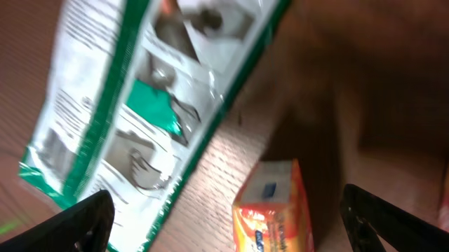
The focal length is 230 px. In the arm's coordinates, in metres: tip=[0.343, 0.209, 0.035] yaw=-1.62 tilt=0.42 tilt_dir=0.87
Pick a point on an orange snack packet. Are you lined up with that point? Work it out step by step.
Orange snack packet: at (270, 208)
Going straight down, the gripper lands at: (249, 169)
Error right in the picture ≈ 0.021 m
Error up in the picture ≈ 0.007 m (measured parallel to the ground, though from here the point appears below the landing spot)
Picture right, in the arm's axes = (cos(yaw), sin(yaw)) = (cos(-1.62), sin(-1.62)) = (-0.049, -0.999)
Picture up, in the arm's axes = (-sin(yaw), cos(yaw)) = (0.999, -0.049)
Move = error right * picture right + error up * picture up = 0.021 * (-0.049, -0.999) + 0.007 * (0.999, -0.049) = (0.006, -0.021) m
New position = tip + move = (0.343, 0.209) + (0.006, -0.021) = (0.349, 0.188) m
Length of the move = sqrt(0.006^2 + (-0.021)^2) = 0.022 m
Lined up (within 0.02 m)? 0.022 >= 0.02, so no
